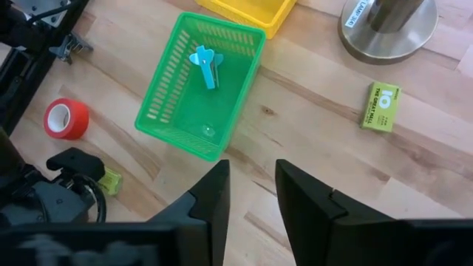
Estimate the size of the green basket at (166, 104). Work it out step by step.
Physical span ≈ 15.3 cm
Edges: (175, 147), (226, 20)
Span in the image = √((226 - 175)² + (147 - 20)²) = 137 px
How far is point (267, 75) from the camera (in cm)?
31.2
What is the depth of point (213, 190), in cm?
7.5
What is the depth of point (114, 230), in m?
0.033
